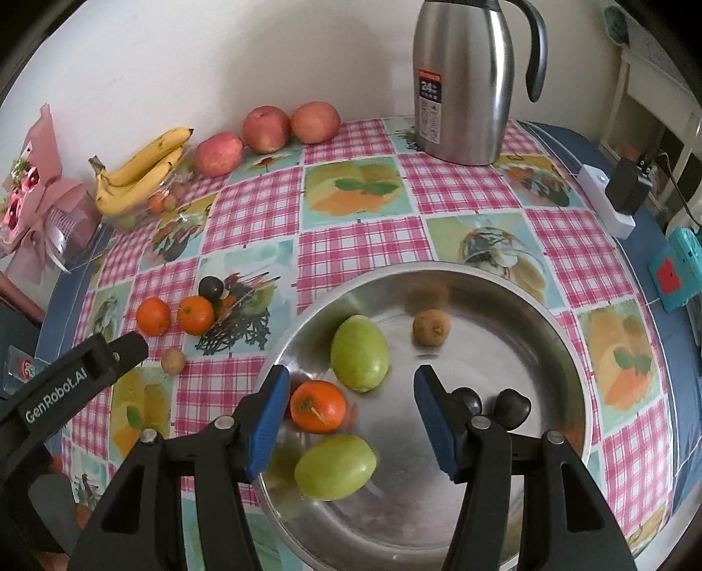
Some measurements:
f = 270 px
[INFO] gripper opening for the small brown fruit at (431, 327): 2.7 cm.
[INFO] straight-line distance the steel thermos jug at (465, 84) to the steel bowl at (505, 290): 22.9 cm.
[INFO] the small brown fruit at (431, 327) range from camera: 17.8 cm.
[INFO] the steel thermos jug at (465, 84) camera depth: 19.9 cm.
